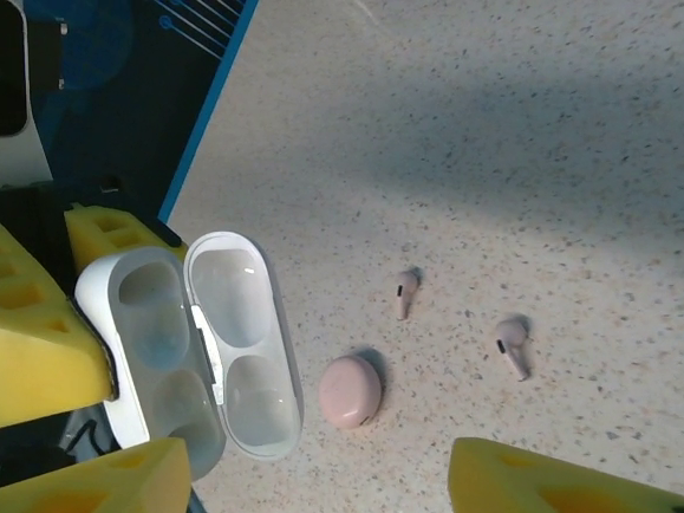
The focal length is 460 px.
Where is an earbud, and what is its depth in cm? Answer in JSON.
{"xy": [510, 331], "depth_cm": 24.6}
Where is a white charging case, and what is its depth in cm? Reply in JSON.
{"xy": [195, 333], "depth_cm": 11.5}
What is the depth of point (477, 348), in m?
0.27
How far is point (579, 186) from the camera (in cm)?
25.1
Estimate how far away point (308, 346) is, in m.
0.38
